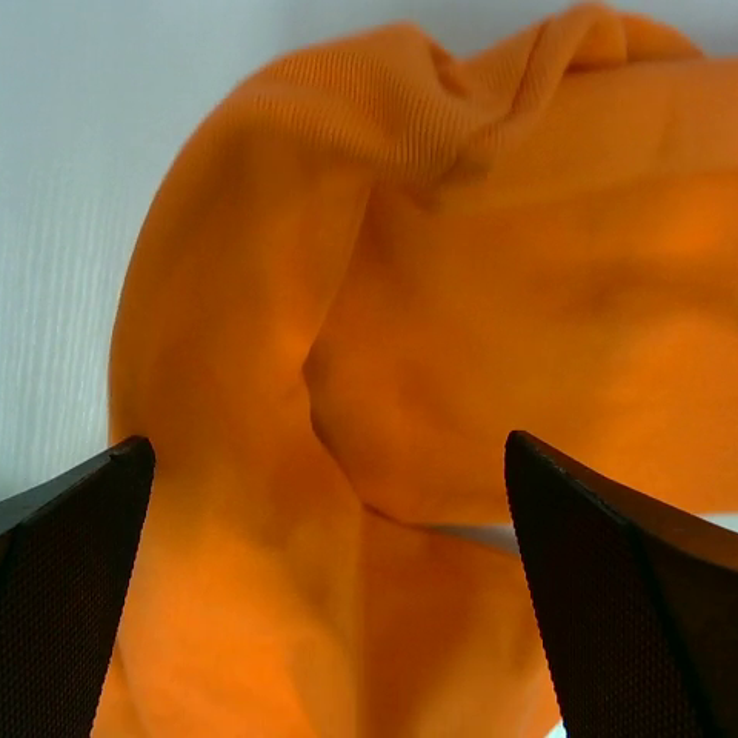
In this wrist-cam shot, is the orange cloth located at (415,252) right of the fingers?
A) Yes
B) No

A) Yes

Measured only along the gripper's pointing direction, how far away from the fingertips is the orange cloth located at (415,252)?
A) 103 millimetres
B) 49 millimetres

A) 103 millimetres

